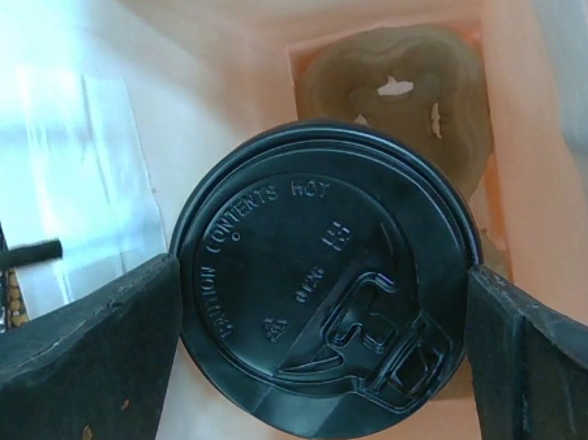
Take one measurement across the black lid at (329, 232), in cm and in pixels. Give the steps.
True span ≈ 8.2 cm
Edge pixels: (294, 434), (348, 123)
Apparent span = √((348 - 294)² + (434 - 123)²) = 316 px
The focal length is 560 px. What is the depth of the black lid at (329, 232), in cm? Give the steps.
Depth = focal length × true span / apparent span = 560 × 8.2 / 316 = 14.5 cm
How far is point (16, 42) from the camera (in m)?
0.132
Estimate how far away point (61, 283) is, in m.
0.131
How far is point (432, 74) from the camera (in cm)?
24.5
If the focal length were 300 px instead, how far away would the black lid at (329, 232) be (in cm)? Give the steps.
Depth = focal length × true span / apparent span = 300 × 8.2 / 316 = 7.8 cm
